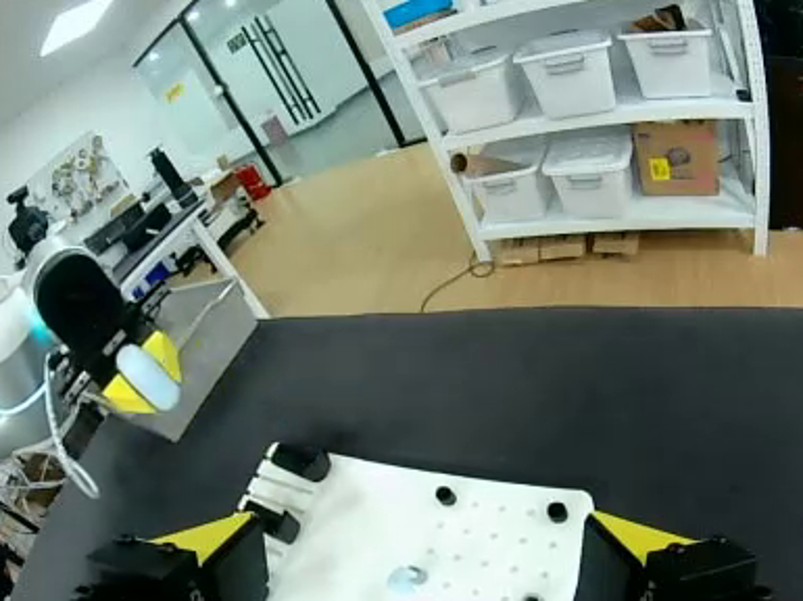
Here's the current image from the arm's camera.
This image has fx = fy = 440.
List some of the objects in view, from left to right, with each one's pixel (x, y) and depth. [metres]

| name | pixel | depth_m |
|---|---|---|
| white plastic storage bin | [480, 90] | 1.227 |
| white plastic storage bin | [518, 195] | 1.557 |
| cardboard box | [520, 251] | 1.751 |
| white plastic storage bin | [568, 74] | 1.061 |
| cardboard box | [568, 245] | 1.646 |
| white plastic storage bin | [591, 174] | 1.338 |
| cardboard box | [612, 243] | 1.550 |
| white plastic storage bin | [666, 63] | 0.966 |
| cardboard box | [678, 157] | 1.276 |
| white metal shelf | [722, 103] | 0.964 |
| white metal shelf | [733, 207] | 1.263 |

